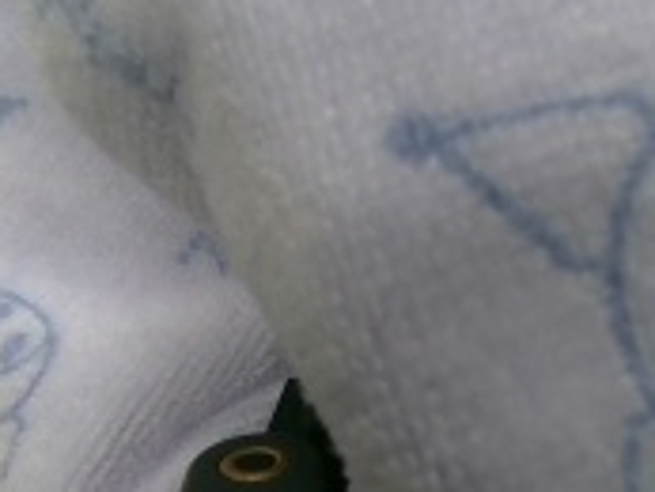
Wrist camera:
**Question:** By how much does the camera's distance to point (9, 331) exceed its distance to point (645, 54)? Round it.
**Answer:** 0.05m

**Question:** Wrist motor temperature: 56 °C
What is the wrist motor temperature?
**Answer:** The wrist motor temperature is 56 °C.

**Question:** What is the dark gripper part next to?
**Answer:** A fold of pale, printed fabric

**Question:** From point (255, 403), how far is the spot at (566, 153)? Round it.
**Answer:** 0.05m

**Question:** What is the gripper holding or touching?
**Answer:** Possibly touching the pale fabric; no grasp is visible

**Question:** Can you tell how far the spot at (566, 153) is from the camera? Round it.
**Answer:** 0.06m

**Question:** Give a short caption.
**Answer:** Close-up of pale fabric with blue line drawings

